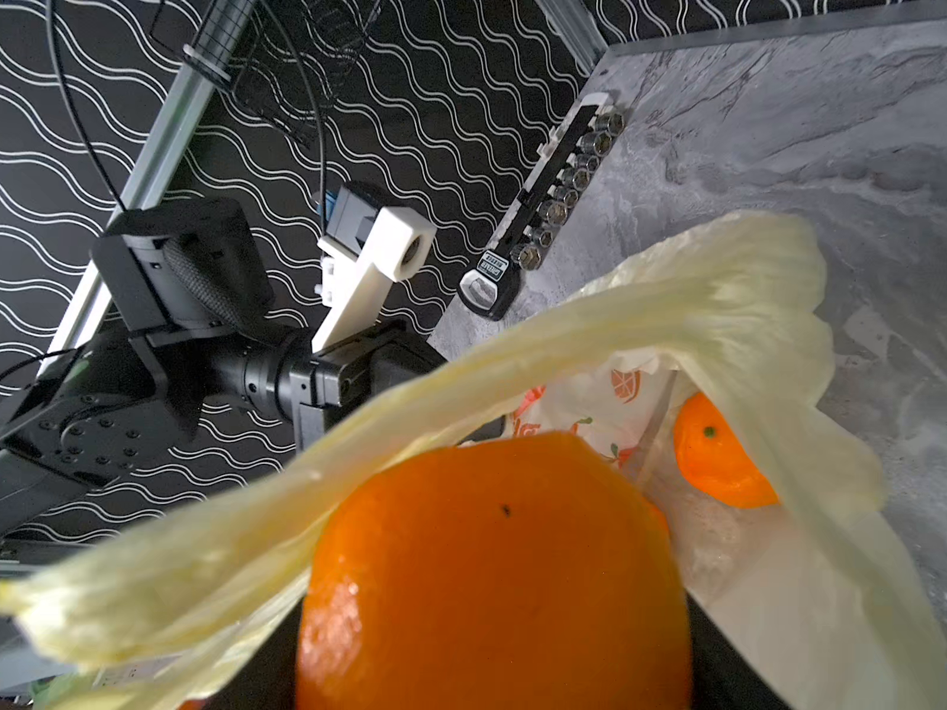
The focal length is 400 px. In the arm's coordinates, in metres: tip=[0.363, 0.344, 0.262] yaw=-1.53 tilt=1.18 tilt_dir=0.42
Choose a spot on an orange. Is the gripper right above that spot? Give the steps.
Orange: pixel (496, 590)
Where the gripper would land: (499, 574)
Gap right in the image ≈ 0.026 m
Gap up in the image ≈ -0.005 m
Image right, in the arm's axes = (cos(yaw), sin(yaw)) = (cos(-1.53), sin(-1.53)) = (0.041, -0.999)
Image up, in the arm's axes = (-sin(yaw), cos(yaw)) = (0.999, 0.041)
Move = gap right × image right + gap up × image up = 0.026 × (0.041, -0.999) + (-0.005) × (0.999, 0.041) = (-0.004, -0.026) m
Goal = tip + move = (0.363, 0.344) + (-0.004, -0.026) = (0.359, 0.318) m
Distance to move = √((-0.004)² + (-0.026)²) = 0.026 m
Lined up (within 0.02 m)? 0.026 ≥ 0.02, so no
